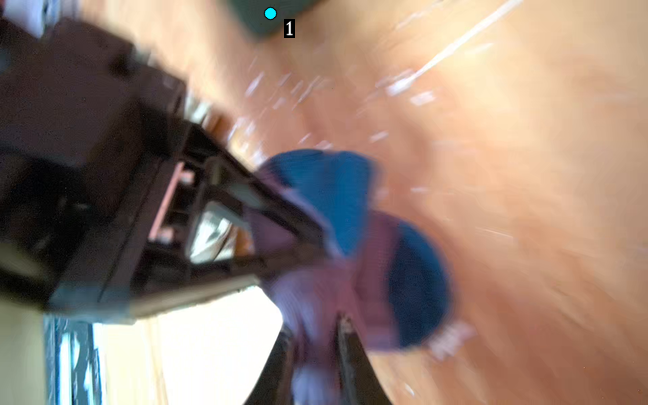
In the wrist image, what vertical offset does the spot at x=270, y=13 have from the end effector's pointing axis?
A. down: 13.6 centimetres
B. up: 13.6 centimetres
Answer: B. up: 13.6 centimetres
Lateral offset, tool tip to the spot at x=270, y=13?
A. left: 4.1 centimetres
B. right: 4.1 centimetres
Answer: A. left: 4.1 centimetres
